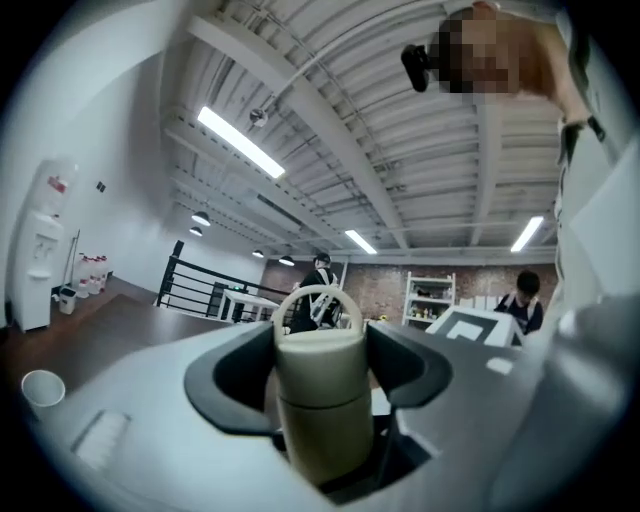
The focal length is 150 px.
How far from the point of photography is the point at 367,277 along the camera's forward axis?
412.7cm

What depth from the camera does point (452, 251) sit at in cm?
285.9

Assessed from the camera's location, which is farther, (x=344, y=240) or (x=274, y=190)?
(x=344, y=240)

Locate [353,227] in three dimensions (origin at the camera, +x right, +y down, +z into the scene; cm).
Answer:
(82.2, -62.1, 366.4)

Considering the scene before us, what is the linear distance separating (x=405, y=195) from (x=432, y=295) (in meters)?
2.252

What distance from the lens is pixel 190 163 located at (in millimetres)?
2396

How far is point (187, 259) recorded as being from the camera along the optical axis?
430.8 cm

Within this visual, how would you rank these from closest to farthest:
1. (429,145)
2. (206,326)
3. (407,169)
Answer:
(206,326) < (429,145) < (407,169)

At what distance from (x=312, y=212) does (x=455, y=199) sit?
282.3cm

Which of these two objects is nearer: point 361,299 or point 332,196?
point 332,196

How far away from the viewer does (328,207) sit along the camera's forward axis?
10.147 ft

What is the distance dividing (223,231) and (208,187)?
7.438 ft

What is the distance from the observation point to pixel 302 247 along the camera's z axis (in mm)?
4944

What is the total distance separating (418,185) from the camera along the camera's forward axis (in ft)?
6.230

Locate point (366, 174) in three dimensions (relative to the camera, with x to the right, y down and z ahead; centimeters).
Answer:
(57.4, -97.3, 171.4)

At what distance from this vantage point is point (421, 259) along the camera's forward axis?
11.024ft

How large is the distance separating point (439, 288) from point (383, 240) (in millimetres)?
1766
